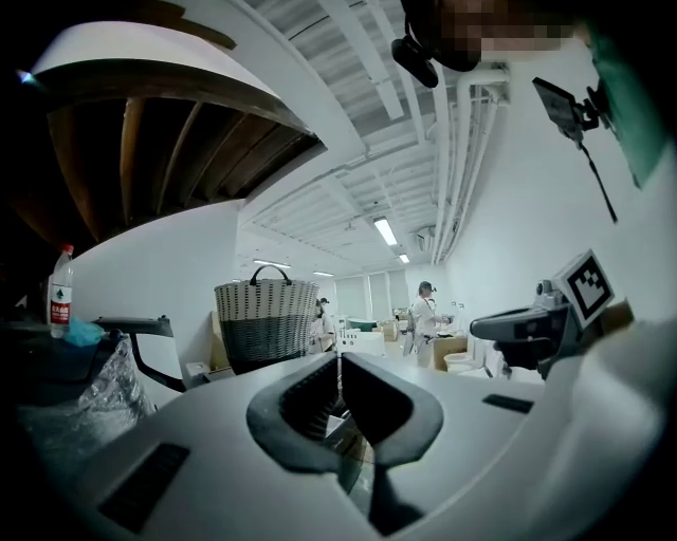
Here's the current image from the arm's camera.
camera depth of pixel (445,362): 212.1 cm
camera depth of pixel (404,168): 167.4 cm
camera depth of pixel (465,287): 280.3 cm
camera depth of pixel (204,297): 136.6 cm
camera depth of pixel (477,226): 185.4 cm
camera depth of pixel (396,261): 463.4 cm
